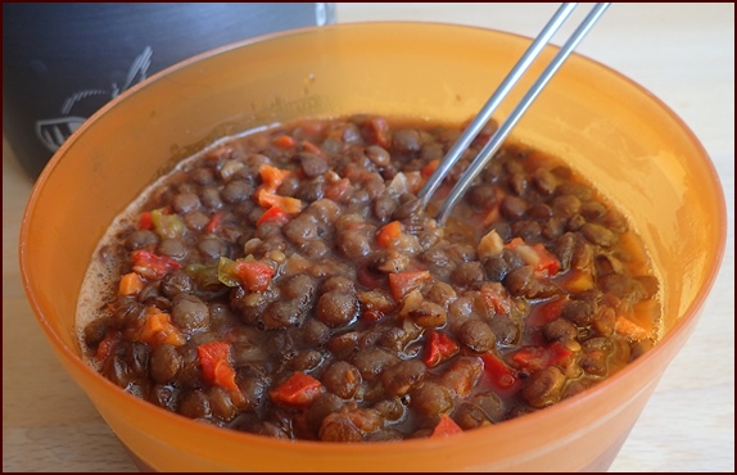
Say the depth of the red bell pepper piece located at (297, 390). Answer in centimeters. A rough figure will do.

25 cm

What's the distance to the orange carrot piece located at (279, 202) from the camera position? Answer in centimeters. A rough figure will do.

31 cm

What's the extra depth of the surface at (317, 66) beyond the surface at (606, 319)? Answer in centimeters. A rough figure will do.

7 cm

distance from camera to the lentil stew located at (366, 285)? Answer in centimeters. A rough figure will do.

28 cm

Could you estimate how far the surface at (276, 319) is from the camera? Answer in centimeters. A rough figure will do.

27 cm

Calculate the distance from the red bell pepper piece located at (297, 390) to the orange carrot piece located at (279, 202). Answer in centimeters. A rough figure will do.

7 cm

what depth is the surface at (521, 345) at
Answer in centimeters. A rough figure will do.

27 cm

Find the distance between the lentil stew located at (366, 285) and the surface at (317, 66). Answer in centimeters. A rough figure will do.

8 cm

